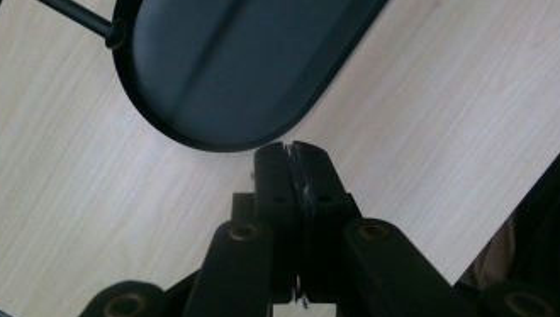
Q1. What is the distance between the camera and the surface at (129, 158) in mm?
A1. ~284 millimetres

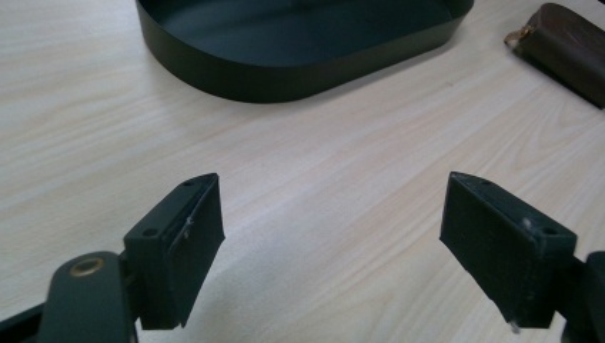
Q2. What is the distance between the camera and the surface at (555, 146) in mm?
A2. ~235 millimetres

